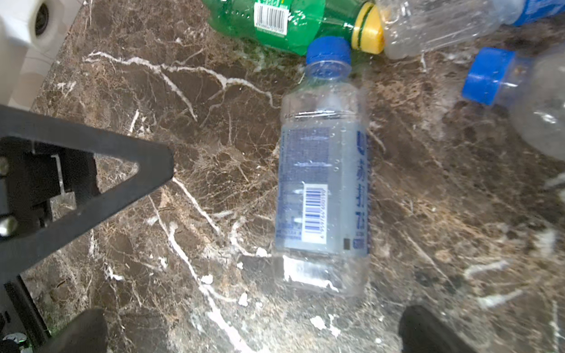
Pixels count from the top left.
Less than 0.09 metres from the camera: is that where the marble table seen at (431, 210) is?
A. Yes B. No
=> B
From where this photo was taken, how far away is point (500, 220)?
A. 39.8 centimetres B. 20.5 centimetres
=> B
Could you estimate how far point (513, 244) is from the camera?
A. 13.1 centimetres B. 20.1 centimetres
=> B
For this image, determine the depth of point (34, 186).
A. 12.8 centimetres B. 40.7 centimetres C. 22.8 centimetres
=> A
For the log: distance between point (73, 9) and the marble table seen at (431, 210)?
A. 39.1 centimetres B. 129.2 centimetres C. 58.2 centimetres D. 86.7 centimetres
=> C
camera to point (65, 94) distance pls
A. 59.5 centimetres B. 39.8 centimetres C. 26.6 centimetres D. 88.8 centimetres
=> B
